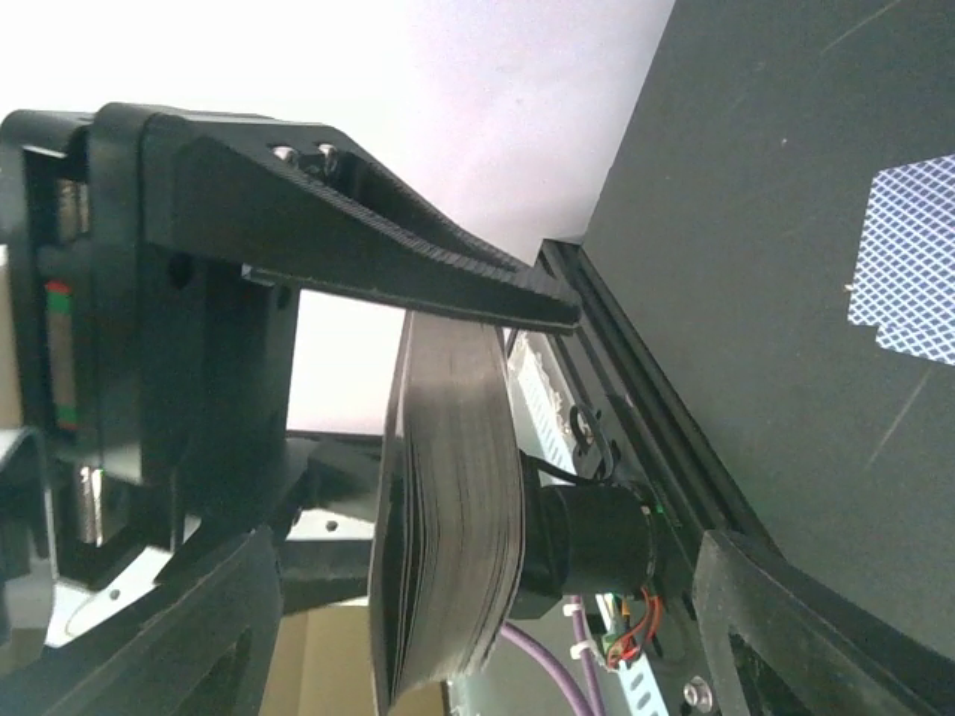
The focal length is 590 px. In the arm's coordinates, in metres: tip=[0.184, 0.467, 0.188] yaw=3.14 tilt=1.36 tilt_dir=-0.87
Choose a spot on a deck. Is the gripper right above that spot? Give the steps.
Deck: at (448, 522)
Where the gripper would land: (488, 562)
Error right in the picture: about 0.010 m, ignoring height (the point only appears left of the landing spot because of the viewpoint)
Error up in the picture: about 0.005 m
Picture right, in the arm's axes = (cos(yaw), sin(yaw)) = (cos(3.14), sin(3.14)) = (-1.000, 0.002)
Picture up, in the arm's axes = (-sin(yaw), cos(yaw)) = (-0.002, -1.000)
Move = error right * picture right + error up * picture up = 0.010 * (-1.000, 0.002) + 0.005 * (-0.002, -1.000) = (-0.010, -0.005) m
New position = tip + move = (0.184, 0.467) + (-0.010, -0.005) = (0.174, 0.462) m
Distance to move = sqrt((-0.010)^2 + (-0.005)^2) = 0.011 m
Lined up (within 0.02 m)? 0.011 < 0.02, so yes
